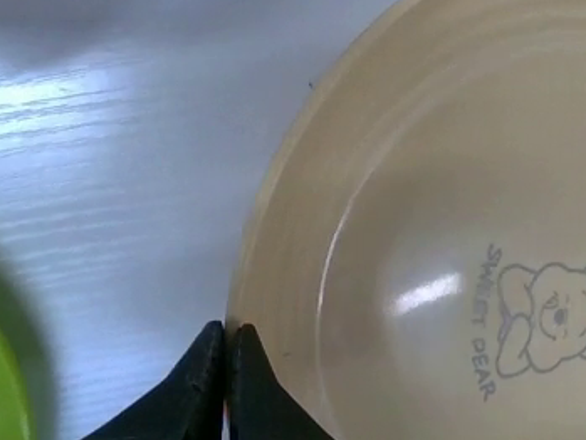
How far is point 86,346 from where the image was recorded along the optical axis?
0.607 feet

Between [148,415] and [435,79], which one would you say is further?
[435,79]

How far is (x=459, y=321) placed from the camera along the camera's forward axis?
0.18 meters

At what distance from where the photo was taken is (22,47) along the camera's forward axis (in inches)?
6.70

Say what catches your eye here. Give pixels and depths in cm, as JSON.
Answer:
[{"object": "yellow-orange plate", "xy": [511, 294], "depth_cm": 18.7}]

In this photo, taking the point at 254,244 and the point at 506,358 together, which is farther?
the point at 506,358

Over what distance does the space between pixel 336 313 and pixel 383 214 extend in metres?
0.03

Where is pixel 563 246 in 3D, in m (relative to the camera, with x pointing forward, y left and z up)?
(0.187, -0.075, -0.007)

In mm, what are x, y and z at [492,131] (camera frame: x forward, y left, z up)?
(175, -52, 23)

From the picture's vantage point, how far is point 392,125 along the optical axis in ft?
0.55

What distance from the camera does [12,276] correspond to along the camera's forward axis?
179 millimetres

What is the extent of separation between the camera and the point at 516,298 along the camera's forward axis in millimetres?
187

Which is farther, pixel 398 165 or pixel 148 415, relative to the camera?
pixel 398 165

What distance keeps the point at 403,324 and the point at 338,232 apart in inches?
1.31

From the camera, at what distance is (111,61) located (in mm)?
174

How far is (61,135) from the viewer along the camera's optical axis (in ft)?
0.57

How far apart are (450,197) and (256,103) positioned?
0.06 metres

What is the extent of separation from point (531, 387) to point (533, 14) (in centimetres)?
10.3
